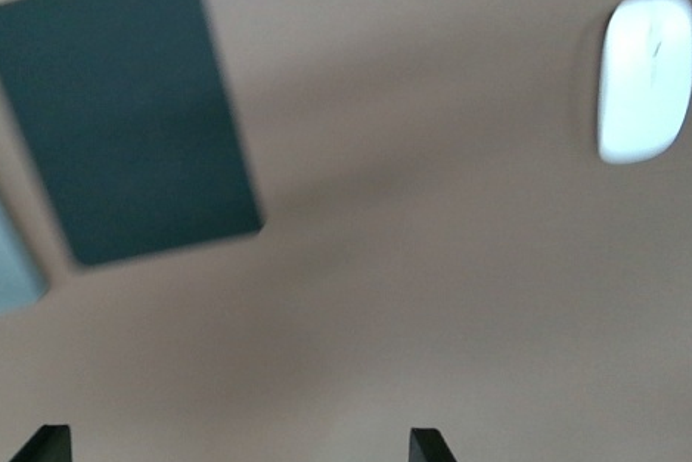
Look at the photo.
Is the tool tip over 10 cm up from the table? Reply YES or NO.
YES
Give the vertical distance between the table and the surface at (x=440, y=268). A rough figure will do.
It's 0 cm up.
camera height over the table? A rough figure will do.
It's 42 cm up.
